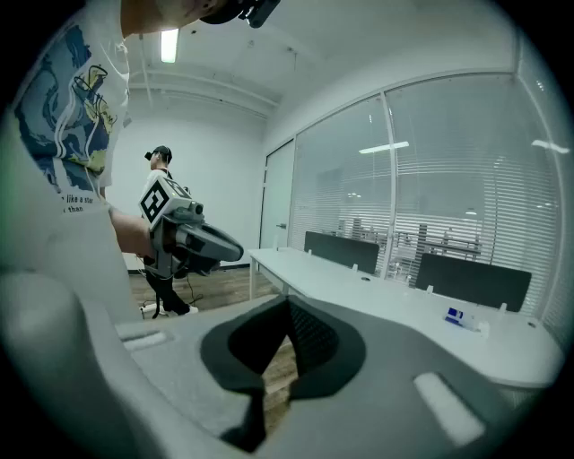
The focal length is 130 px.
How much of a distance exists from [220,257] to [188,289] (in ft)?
6.86

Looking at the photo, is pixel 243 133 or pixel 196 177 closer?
pixel 196 177

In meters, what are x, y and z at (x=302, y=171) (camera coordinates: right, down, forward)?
(0.182, -0.693, 1.574)

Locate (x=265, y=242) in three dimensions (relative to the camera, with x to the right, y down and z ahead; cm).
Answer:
(-38.0, 24.6, 232.8)

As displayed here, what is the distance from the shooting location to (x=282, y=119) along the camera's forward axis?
1992 mm

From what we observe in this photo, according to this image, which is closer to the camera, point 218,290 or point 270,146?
point 218,290

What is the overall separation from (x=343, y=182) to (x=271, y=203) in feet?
4.33

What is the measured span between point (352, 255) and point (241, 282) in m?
1.76

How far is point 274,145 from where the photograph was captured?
84.39 inches

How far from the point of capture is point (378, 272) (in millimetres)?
857

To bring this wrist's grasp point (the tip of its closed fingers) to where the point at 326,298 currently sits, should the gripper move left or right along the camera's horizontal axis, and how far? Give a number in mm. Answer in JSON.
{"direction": "right", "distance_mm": 200}

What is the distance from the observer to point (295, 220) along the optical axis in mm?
1655

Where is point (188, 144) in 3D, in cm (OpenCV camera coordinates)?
(-170.2, -144.2, 180.4)

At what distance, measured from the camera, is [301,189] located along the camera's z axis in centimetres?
157.8

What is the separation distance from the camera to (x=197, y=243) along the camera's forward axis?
7.10 inches

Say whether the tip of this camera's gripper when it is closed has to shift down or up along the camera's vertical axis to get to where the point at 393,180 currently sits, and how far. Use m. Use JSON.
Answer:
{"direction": "up", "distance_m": 0.394}

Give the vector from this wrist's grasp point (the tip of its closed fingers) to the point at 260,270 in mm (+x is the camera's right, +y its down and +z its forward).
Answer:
(-512, 748, 2388)

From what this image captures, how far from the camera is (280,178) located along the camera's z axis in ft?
6.58

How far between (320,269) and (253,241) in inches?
70.09

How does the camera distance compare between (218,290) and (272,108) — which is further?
(272,108)

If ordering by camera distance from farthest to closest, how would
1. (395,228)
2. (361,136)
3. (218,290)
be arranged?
1. (218,290)
2. (361,136)
3. (395,228)

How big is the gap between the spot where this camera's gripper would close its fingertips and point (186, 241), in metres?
0.16

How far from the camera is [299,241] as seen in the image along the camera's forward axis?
1589 mm

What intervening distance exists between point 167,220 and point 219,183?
2.36m

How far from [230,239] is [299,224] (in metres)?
1.40

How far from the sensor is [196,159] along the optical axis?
6.268ft

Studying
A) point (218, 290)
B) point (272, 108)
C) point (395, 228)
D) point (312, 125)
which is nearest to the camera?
point (395, 228)
